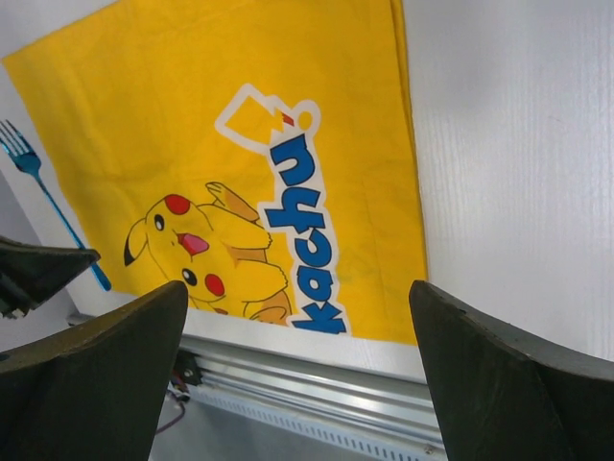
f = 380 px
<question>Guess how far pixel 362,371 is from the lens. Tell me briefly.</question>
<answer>Pixel 362,371 lies at roughly 17.6 in from the camera.</answer>
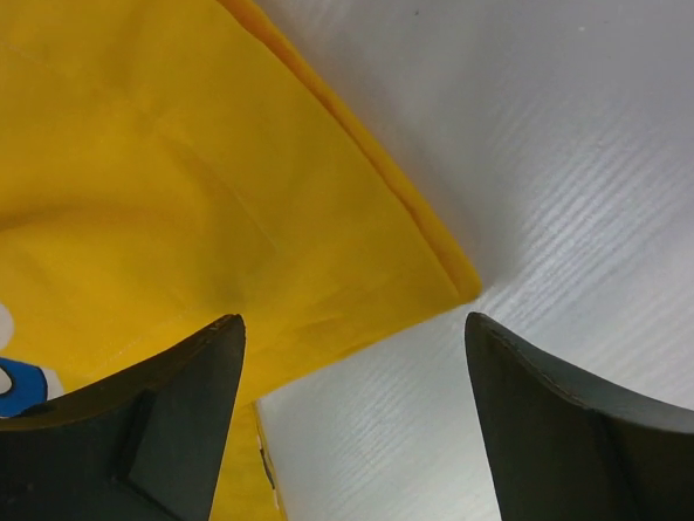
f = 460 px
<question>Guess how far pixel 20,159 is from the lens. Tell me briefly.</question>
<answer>Pixel 20,159 lies at roughly 5.5 in from the camera.</answer>
